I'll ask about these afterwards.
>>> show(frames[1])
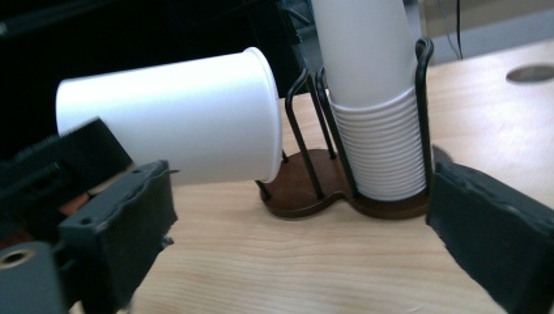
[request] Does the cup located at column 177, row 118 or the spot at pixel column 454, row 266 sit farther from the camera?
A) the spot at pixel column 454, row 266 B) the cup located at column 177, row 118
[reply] A)
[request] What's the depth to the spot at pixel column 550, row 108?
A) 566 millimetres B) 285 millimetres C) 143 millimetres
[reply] B)
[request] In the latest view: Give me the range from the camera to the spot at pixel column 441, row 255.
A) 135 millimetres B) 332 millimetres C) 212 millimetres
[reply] C)
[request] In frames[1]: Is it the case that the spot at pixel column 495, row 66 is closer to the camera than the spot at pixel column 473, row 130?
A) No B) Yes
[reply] A)
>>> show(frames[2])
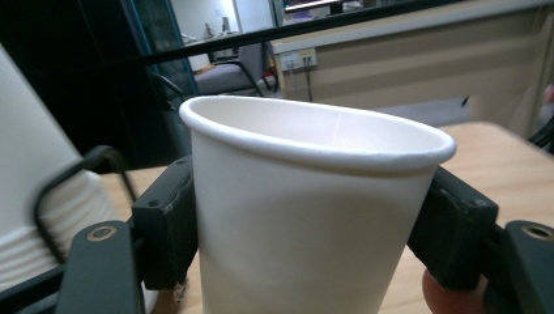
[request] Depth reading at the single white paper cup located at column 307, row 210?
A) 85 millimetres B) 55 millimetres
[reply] B)
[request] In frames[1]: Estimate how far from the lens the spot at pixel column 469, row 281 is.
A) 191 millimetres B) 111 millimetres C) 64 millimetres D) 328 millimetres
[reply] A)
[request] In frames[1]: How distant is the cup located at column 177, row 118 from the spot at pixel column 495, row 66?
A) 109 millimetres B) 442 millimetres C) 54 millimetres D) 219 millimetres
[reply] B)
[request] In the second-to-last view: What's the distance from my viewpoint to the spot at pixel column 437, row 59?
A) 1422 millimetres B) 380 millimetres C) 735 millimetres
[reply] A)
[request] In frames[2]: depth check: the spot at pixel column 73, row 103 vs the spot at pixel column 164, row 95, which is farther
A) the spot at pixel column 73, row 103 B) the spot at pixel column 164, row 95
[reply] B)
